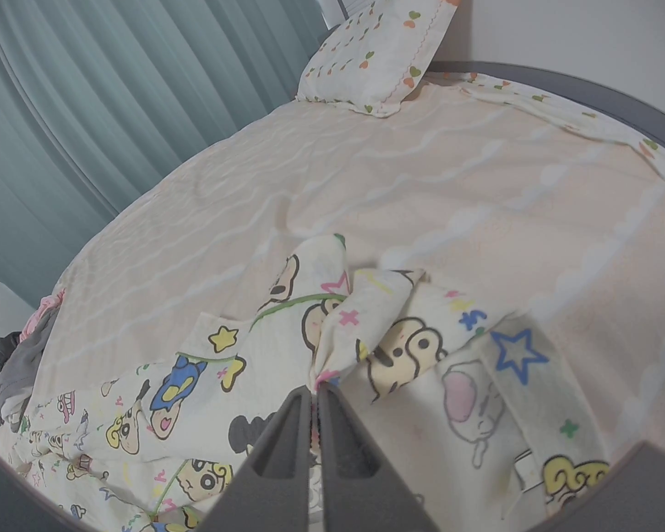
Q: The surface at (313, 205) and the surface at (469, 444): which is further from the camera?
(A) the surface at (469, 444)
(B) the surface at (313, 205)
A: (B) the surface at (313, 205)
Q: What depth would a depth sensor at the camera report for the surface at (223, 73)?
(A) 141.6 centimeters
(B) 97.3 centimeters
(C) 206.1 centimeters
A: (B) 97.3 centimeters
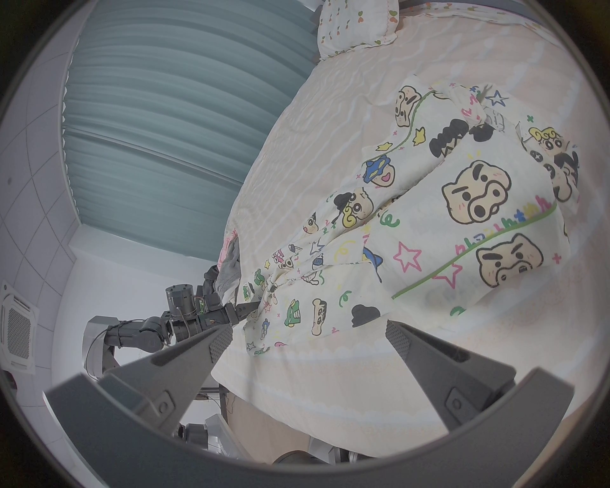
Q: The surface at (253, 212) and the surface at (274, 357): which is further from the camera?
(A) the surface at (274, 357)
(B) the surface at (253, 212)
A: (B) the surface at (253, 212)
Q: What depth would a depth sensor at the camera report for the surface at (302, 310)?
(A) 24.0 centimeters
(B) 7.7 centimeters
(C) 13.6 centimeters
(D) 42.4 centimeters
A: (A) 24.0 centimeters
